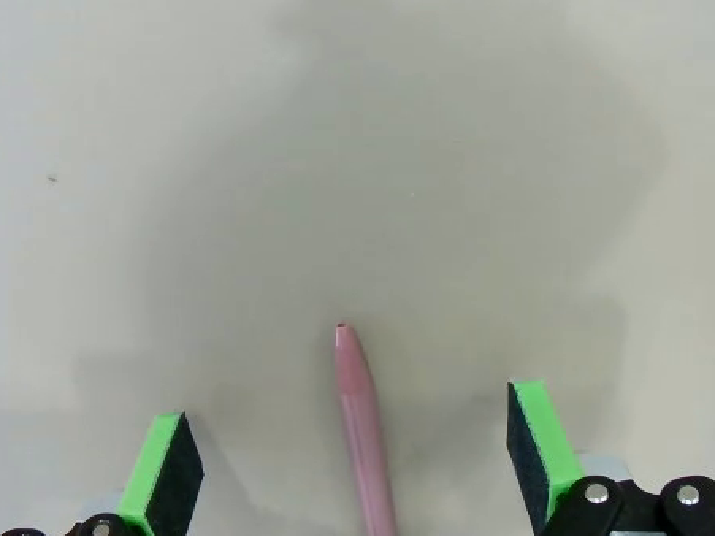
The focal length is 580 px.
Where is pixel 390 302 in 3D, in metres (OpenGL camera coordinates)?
(0.008, -0.009, -0.144)

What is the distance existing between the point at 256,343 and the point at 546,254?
0.08m

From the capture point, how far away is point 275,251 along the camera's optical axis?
0.451 ft

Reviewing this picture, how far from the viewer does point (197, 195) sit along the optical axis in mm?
132

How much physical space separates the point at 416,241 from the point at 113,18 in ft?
0.29

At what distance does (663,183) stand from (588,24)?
0.04 meters

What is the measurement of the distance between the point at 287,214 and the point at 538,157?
61mm

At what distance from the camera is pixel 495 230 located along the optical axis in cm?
13.6

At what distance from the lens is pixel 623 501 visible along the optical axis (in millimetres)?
92

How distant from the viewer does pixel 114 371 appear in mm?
151

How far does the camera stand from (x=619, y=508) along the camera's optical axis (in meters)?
0.09

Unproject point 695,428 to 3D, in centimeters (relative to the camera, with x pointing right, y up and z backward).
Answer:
(11.4, -5.5, -16.5)

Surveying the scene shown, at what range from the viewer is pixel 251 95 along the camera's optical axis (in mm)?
123

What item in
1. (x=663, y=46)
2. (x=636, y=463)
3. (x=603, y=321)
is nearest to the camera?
(x=663, y=46)

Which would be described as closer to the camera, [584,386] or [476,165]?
[476,165]

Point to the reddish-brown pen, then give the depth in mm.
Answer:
(368, 452), 158 mm

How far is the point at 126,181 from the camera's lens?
0.425 ft

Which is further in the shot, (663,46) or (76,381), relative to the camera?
(76,381)
